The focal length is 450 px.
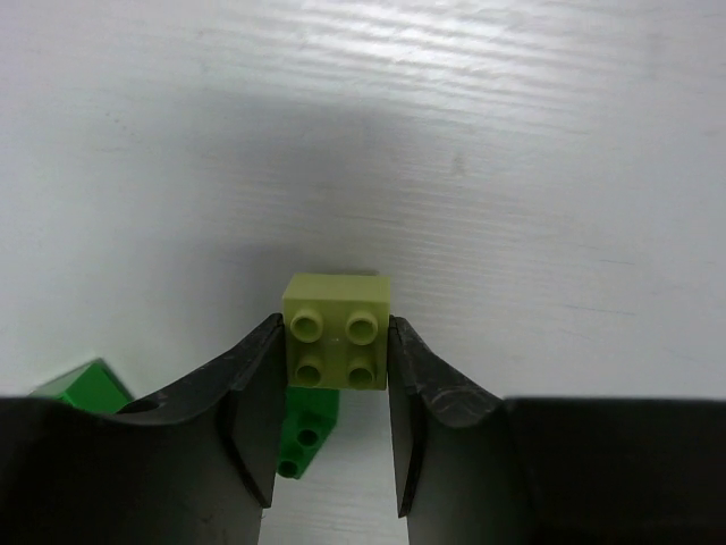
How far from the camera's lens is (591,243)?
152mm

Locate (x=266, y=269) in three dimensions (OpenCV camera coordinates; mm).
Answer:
(-31, -2, 155)

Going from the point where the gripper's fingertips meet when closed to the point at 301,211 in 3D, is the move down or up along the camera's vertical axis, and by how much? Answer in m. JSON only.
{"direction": "up", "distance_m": 0.038}

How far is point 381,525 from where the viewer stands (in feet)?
0.656

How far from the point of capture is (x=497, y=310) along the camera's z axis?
0.161 m

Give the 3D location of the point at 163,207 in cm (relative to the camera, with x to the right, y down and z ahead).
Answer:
(-6.3, -2.3, 14.7)

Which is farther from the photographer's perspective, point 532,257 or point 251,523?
point 532,257

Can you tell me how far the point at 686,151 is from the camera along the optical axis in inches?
5.54

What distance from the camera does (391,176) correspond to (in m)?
0.144

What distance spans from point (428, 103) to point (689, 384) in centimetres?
14.9

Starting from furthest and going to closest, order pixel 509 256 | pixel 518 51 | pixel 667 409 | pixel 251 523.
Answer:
1. pixel 509 256
2. pixel 518 51
3. pixel 251 523
4. pixel 667 409

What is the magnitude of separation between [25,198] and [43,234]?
0.042 feet

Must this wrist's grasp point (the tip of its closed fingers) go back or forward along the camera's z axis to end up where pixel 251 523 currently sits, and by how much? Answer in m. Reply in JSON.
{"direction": "back", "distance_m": 0.054}

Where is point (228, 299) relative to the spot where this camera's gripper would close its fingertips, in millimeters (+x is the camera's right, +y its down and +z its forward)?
(-40, -9, 10)

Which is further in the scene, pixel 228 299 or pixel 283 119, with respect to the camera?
pixel 228 299

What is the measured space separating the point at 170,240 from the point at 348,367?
75 millimetres

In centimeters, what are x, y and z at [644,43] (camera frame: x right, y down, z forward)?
(8.6, -6.9, 13.0)

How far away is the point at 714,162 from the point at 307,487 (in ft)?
0.634

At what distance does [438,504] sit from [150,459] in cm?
4.0

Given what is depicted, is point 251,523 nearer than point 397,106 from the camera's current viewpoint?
Yes

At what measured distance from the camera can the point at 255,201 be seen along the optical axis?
147mm

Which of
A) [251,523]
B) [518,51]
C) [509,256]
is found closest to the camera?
[251,523]

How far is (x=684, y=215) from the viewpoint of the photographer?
0.148 metres

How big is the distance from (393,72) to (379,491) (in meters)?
0.165

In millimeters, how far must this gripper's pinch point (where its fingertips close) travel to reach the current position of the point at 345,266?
21

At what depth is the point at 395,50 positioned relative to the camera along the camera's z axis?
130 mm

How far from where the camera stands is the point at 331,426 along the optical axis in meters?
0.156
